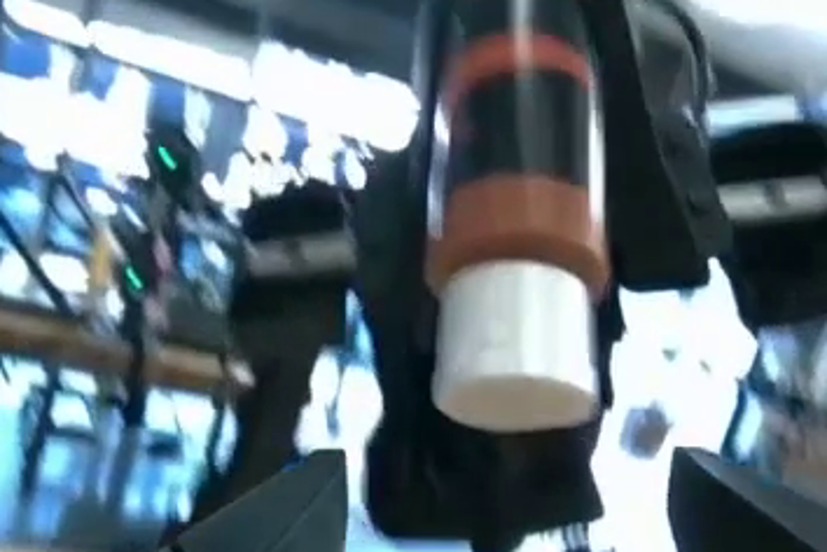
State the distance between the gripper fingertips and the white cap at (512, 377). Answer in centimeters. 1.9 cm
